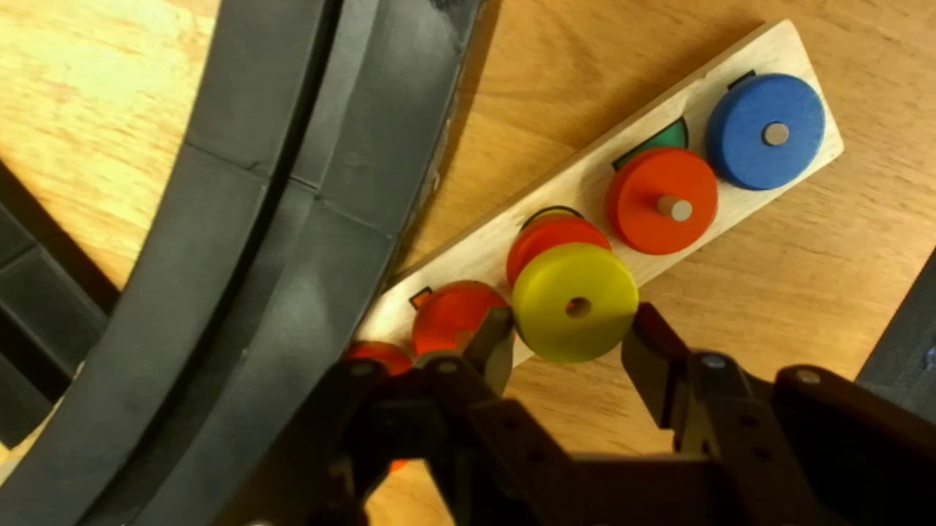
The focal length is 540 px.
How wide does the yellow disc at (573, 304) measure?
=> The yellow disc at (573, 304) measures 36 millimeters across.
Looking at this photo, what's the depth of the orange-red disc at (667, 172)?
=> Along the camera's viewing axis, the orange-red disc at (667, 172) is 171 millimeters out.
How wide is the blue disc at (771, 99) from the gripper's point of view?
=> The width across the blue disc at (771, 99) works out to 37 millimeters.
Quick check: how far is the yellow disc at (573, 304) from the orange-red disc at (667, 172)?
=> Measured point to point, the yellow disc at (573, 304) and the orange-red disc at (667, 172) are 53 millimeters apart.
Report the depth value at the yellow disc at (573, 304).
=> Judging by eye, the yellow disc at (573, 304) is 159 millimeters from the camera.
